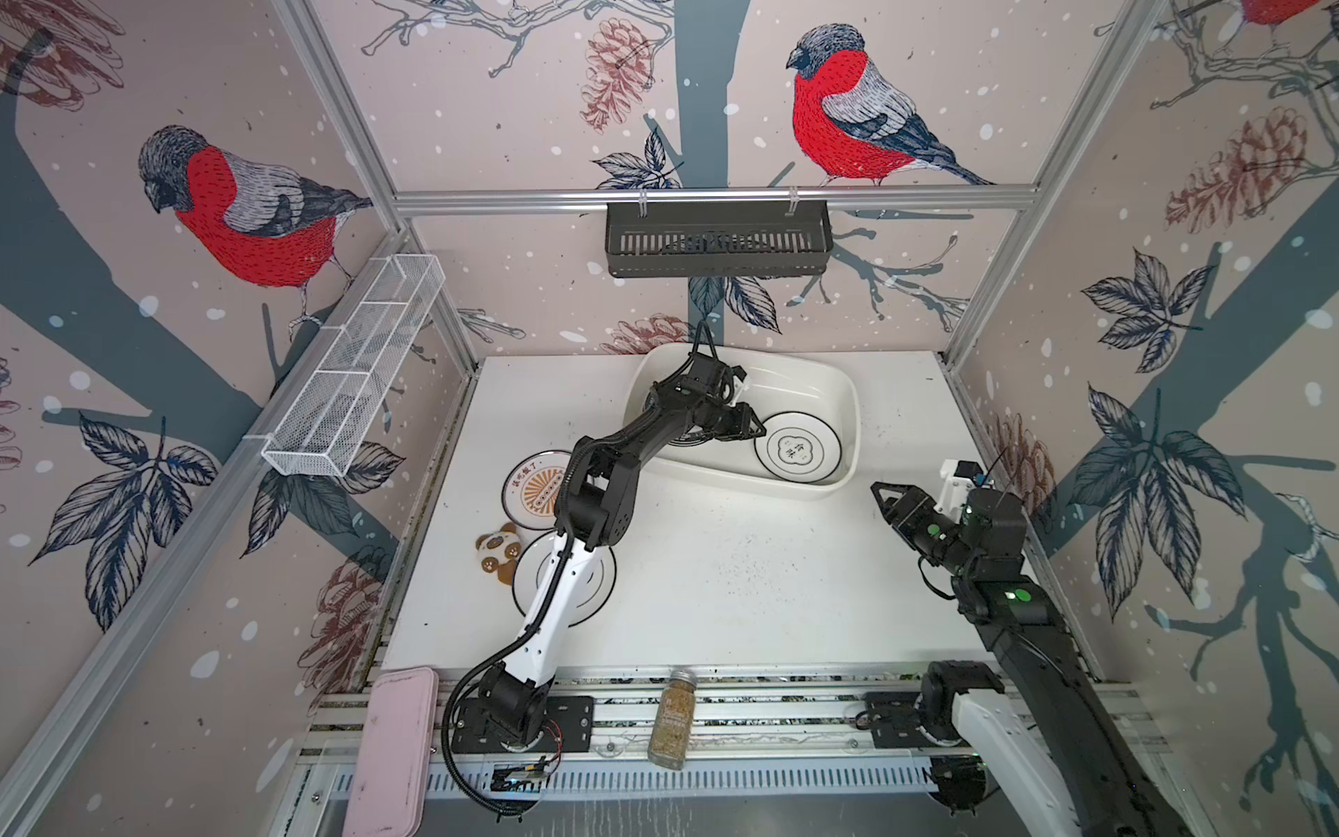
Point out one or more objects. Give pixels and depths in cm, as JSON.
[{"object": "white plastic bin", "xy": [773, 377], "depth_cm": 114.8}]
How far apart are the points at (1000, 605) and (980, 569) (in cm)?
4.8
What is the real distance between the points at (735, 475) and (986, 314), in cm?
70.5
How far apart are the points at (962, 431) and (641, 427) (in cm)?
75.7
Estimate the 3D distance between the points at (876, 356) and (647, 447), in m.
0.769
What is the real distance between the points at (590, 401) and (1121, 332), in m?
0.967
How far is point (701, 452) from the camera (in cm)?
104.6
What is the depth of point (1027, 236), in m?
0.987
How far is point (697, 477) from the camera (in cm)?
93.5
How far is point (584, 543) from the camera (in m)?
0.664
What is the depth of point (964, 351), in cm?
122.3
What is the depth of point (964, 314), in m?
1.178
